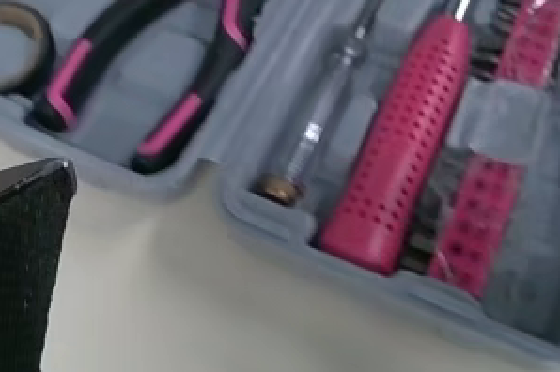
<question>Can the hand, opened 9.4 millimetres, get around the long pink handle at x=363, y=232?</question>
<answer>nope</answer>
